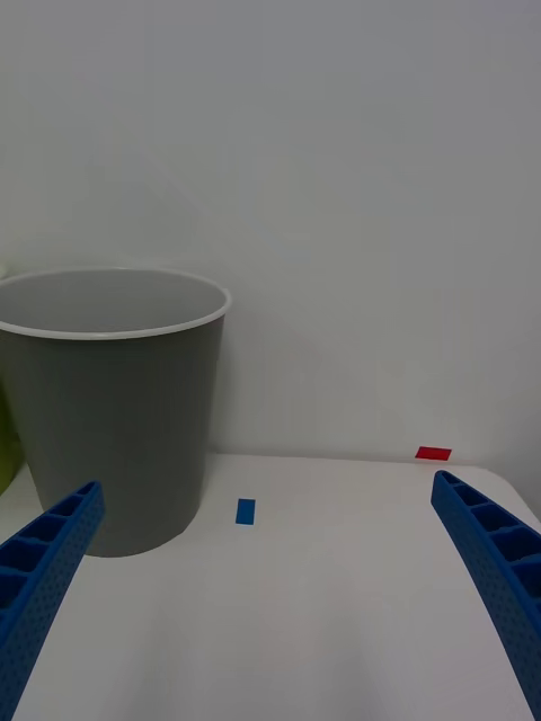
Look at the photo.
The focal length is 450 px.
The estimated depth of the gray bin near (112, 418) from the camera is 33.1 centimetres.
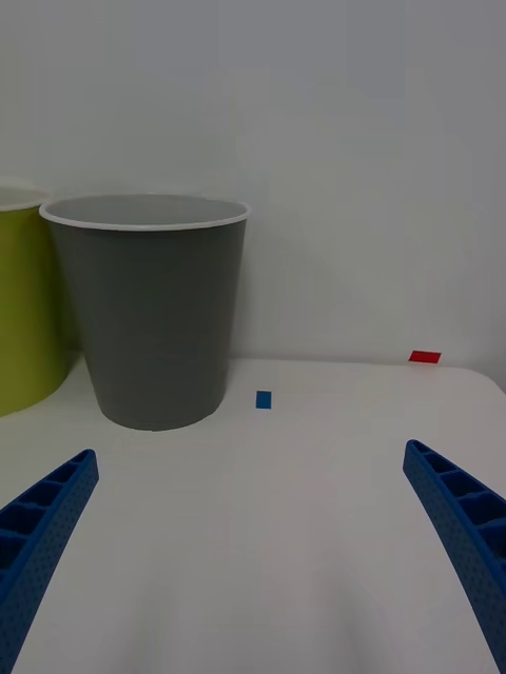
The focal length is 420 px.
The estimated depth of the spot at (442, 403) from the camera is 52.8 centimetres.
